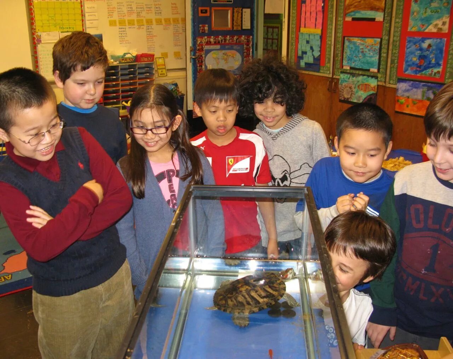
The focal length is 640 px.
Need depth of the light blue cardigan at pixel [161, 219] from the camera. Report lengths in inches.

75.5 in

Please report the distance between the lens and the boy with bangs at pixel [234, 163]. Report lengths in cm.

213.9 cm

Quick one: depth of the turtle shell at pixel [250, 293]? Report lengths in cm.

164.7 cm

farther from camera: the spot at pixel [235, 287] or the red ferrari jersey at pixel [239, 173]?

the red ferrari jersey at pixel [239, 173]

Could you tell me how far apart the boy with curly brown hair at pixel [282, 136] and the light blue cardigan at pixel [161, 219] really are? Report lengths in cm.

54.3 cm

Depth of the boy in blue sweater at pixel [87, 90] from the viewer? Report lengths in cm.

210.0 cm

